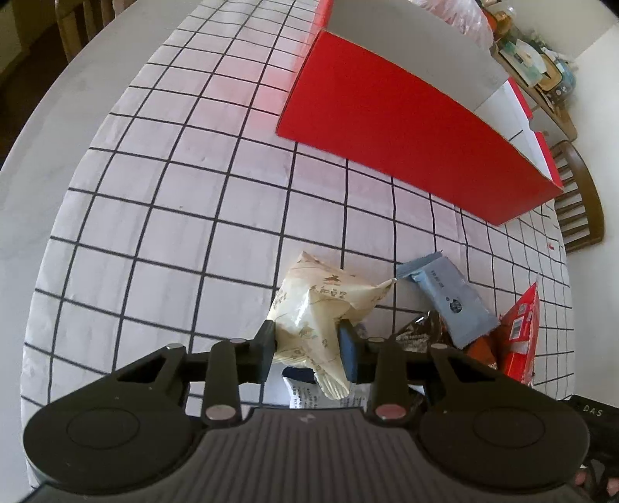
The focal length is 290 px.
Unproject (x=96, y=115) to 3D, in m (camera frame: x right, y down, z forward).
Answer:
(-0.182, -0.123, 0.177)

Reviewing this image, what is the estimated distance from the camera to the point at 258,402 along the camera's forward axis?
0.163 m

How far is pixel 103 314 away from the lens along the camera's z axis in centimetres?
14.5

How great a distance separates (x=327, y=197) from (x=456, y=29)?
300 millimetres

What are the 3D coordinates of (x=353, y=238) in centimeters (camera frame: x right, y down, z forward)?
(3.6, -1.5, 22.1)

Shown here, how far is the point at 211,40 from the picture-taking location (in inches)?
9.54

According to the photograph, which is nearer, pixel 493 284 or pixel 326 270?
pixel 326 270

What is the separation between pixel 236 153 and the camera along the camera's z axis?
0.686 feet

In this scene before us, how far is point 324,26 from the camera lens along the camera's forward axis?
13.6 cm

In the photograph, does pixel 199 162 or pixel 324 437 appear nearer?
pixel 324 437

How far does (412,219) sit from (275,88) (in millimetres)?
181

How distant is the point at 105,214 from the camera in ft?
0.533

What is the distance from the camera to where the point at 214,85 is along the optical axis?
8.80 inches

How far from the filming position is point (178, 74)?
0.215m

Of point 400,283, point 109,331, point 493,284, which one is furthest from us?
point 493,284

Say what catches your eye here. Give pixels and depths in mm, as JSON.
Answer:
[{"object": "open red box", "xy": [406, 135], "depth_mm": 198}, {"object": "dark brown packet", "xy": [419, 332], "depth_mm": 172}, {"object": "red packet", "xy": [520, 332], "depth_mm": 175}, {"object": "black grid", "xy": [174, 193], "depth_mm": 184}, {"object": "grey-blue packet", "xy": [450, 298], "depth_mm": 197}, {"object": "cream snack packet", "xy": [325, 305], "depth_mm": 138}]

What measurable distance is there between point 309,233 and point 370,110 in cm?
10.1

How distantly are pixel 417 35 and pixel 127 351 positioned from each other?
439 mm
